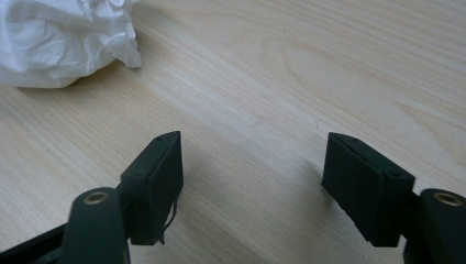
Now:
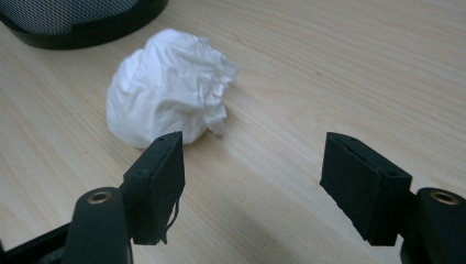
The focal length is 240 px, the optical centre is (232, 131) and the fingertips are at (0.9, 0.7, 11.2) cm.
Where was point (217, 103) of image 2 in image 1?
[116, 17]
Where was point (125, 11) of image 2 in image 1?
out of view
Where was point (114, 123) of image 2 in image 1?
out of view
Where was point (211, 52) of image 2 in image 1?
out of view
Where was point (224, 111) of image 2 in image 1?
[132, 31]
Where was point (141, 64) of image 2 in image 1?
out of view
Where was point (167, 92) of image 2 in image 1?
out of view
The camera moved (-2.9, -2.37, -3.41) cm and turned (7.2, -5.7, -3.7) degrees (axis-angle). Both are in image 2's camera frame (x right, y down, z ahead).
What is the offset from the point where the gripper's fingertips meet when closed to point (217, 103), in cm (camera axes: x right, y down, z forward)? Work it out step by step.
Match in image 1: (116, 17)
Lens distortion: small
Corrected for the turn = (116, 17) rotated by (-7.2, 5.7, 3.7) degrees = (155, 50)
Disparity in x = 155 - 217 = -62 px
Pixels from centre = 155 - 232 = -77 px
Depth = (focal length * move right - pixels from centre * move ahead) / disparity = (240 * (-2.9) - (-77) * (-3.41)) / (-62) = (-696 - 262.57) / (-62) = -958.57 / (-62) = 15.5 cm
Right of the camera = (x - centre x) * depth / focal length = (217 - 232) * 15.5 / 240 = -1.0 cm
Down from the camera = (y - centre y) * depth / focal length = (103 - 131) * 15.5 / 240 = -1.8 cm
Offset = (right, down, depth) - fingertips = (-1.0, -1.8, 15.5) - (0.9, 0.7, 11.2) = (-1.9, -2.5, 4.3) cm
Would the fingertips close on that exact spot? no
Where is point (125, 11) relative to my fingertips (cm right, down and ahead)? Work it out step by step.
Match in image 1: out of view, so can't triangulate
Depth: about 25.4 cm
Right of the camera: about -11.4 cm
Down from the camera: about -12.9 cm
Offset = (right, down, depth) - fingertips = (-11.4, -12.9, 25.4) - (0.9, 0.7, 11.2) = (-12.3, -13.6, 14.2) cm
Would the fingertips close on that exact spot? no
